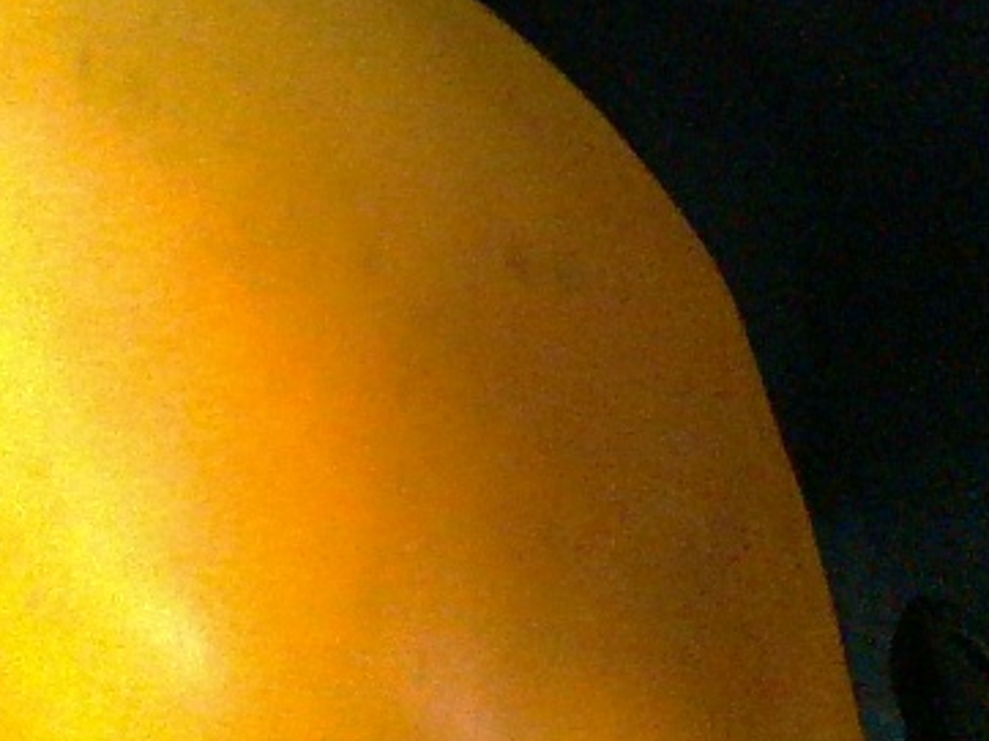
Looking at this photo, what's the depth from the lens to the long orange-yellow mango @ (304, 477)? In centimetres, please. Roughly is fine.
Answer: 6cm
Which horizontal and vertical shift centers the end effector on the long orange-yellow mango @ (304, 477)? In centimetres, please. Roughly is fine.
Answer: 1cm to the left; 4cm up
